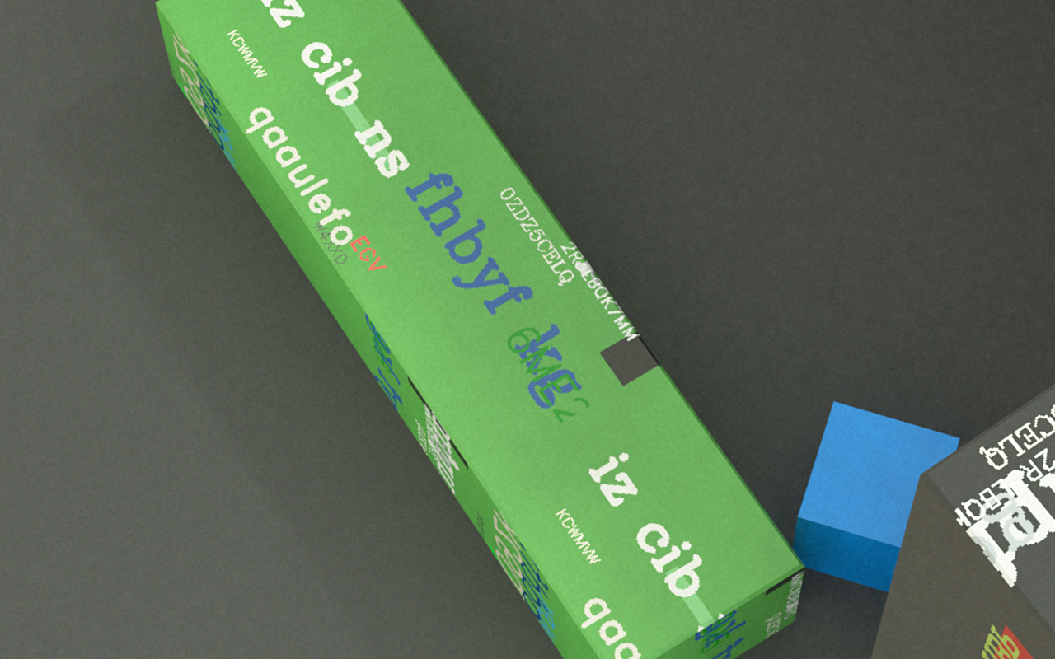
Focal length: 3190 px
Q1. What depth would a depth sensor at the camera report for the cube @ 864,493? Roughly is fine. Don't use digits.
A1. seventy centimetres

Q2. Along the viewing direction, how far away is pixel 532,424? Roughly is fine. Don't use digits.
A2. seventy centimetres

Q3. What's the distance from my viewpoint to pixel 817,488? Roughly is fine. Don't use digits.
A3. seventy centimetres

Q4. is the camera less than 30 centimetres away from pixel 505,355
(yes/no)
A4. no

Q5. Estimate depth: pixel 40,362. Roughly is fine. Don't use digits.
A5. seventy-five centimetres

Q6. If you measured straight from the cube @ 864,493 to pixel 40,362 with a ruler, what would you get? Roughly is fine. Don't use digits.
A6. twenty centimetres

